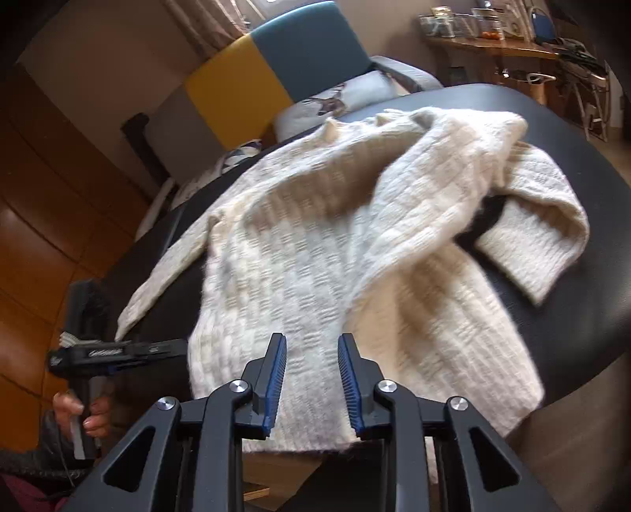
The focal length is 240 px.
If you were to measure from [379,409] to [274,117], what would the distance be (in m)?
1.097

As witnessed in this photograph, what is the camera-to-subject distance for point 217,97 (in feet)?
2.650

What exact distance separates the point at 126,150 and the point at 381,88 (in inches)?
60.29

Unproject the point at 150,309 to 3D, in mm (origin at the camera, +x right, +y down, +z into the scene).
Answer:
(-292, 71, 370)

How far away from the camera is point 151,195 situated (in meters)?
1.326

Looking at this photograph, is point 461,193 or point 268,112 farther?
point 268,112

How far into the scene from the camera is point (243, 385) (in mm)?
75

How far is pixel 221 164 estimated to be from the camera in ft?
2.719

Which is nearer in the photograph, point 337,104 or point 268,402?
point 268,402

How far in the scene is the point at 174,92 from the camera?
0.759 m

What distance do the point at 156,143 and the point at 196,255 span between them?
1.097m

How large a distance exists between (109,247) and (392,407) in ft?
4.940

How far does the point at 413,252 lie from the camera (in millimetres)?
117

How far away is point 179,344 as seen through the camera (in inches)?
9.66

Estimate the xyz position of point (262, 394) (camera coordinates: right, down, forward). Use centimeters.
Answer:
(-1.6, 4.2, 7.3)

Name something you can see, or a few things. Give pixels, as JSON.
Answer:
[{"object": "black table", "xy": [584, 299]}]

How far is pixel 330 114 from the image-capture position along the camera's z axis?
65.3cm

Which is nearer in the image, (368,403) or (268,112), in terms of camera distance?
(368,403)
